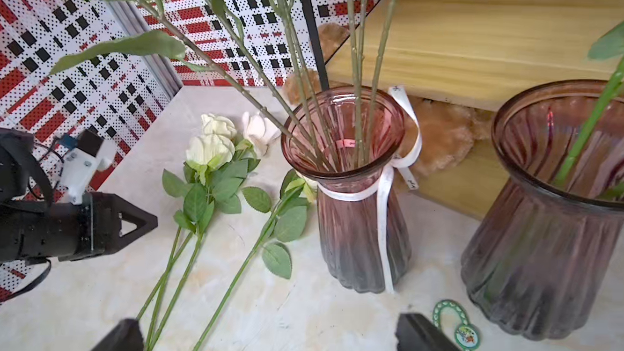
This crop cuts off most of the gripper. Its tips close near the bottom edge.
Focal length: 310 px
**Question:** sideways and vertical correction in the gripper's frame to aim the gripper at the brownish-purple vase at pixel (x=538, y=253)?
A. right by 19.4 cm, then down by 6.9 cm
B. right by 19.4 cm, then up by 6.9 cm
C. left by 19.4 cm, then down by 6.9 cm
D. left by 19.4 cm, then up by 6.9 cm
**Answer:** A. right by 19.4 cm, then down by 6.9 cm

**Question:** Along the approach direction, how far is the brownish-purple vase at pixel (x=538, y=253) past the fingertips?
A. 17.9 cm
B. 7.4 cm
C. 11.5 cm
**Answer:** C. 11.5 cm

